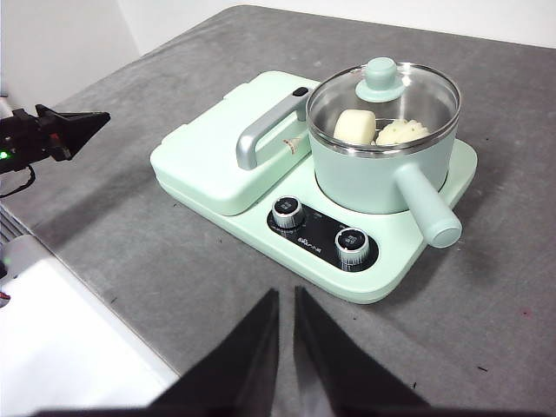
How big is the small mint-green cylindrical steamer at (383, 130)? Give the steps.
Real span ≈ 15.5 cm
Opposite edges: (383, 57), (384, 213)
Apparent span = sqrt((384 - 383)^2 + (213 - 57)^2) = 156 px
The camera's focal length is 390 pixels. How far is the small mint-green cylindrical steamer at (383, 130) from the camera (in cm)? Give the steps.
Depth = focal length * real span / apparent span = 390 * 15.5 / 156 = 38.8 cm
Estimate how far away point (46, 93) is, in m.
1.391
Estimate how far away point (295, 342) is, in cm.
11.3
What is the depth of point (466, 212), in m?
0.474
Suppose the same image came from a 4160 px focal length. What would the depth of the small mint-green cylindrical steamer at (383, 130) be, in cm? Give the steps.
Depth = focal length * real span / apparent span = 4160 * 15.5 / 156 = 413.3 cm
